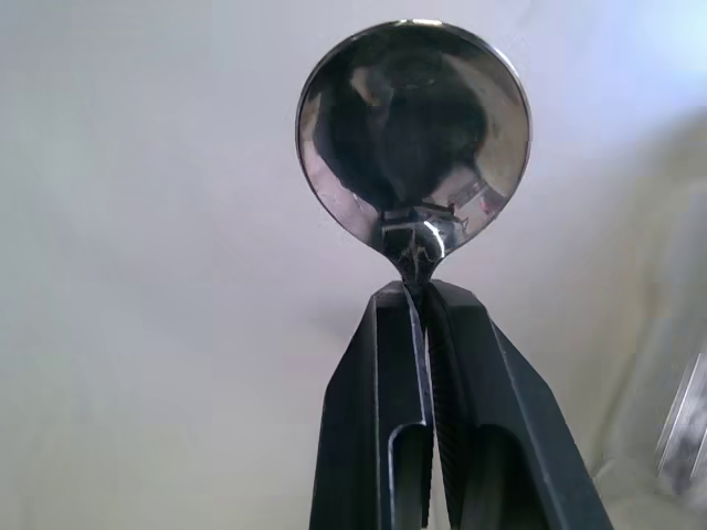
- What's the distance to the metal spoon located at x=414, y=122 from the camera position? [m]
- About 0.092 metres.
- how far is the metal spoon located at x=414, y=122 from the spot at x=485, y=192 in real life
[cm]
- About 2.2 centimetres.
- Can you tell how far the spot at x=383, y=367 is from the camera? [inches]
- About 2.6 inches.
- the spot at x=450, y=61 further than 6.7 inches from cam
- No.
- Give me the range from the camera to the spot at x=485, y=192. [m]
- About 0.096 metres.
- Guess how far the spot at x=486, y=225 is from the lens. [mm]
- About 98 millimetres.
